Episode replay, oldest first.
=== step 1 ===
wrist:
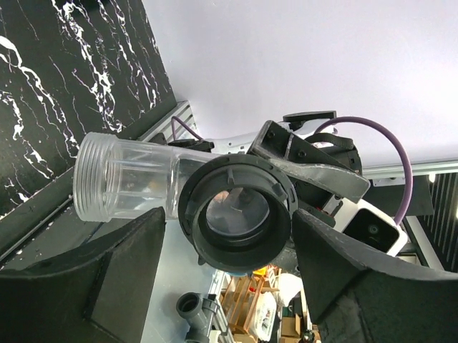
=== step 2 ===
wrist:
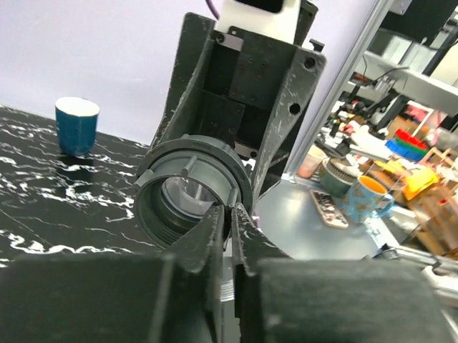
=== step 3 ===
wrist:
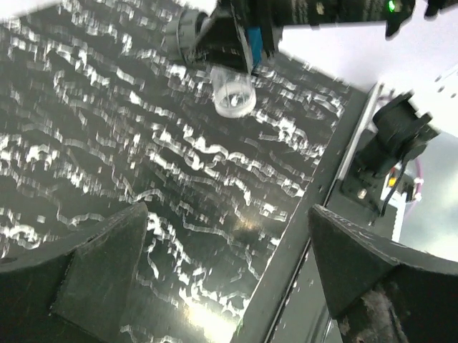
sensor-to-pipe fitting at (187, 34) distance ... 0.295 meters
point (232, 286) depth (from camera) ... 0.369 meters
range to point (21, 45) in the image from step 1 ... 0.354 meters
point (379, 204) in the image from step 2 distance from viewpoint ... 0.780 meters
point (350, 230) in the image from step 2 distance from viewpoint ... 0.755 meters
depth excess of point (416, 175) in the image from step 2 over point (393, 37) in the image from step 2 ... 1.979 meters
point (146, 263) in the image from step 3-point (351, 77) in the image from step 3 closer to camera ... point (146, 263) in the image from step 3
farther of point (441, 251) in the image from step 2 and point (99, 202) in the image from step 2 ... point (441, 251) in the image from step 2
